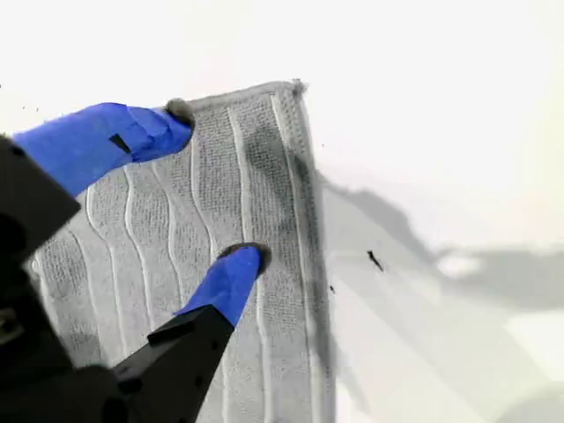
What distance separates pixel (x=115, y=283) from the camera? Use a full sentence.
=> From the viewpoint of this photo, pixel (x=115, y=283) is 20.9 cm away.
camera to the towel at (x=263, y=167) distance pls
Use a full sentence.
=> The camera is separated from the towel at (x=263, y=167) by 17.0 cm.
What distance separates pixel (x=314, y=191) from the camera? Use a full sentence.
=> Pixel (x=314, y=191) has a depth from the camera of 17.0 cm.
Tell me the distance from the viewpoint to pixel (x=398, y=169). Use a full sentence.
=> Relative to the camera, pixel (x=398, y=169) sits at a depth of 15.5 cm.
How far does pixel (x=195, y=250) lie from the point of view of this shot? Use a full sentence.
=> The photo places pixel (x=195, y=250) at a depth of 18.2 cm.
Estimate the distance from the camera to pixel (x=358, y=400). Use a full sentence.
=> The depth of pixel (x=358, y=400) is 17.0 cm.
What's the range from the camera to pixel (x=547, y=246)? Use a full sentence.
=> The depth of pixel (x=547, y=246) is 13.8 cm.
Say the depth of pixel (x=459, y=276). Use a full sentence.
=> Relative to the camera, pixel (x=459, y=276) sits at a depth of 15.0 cm.
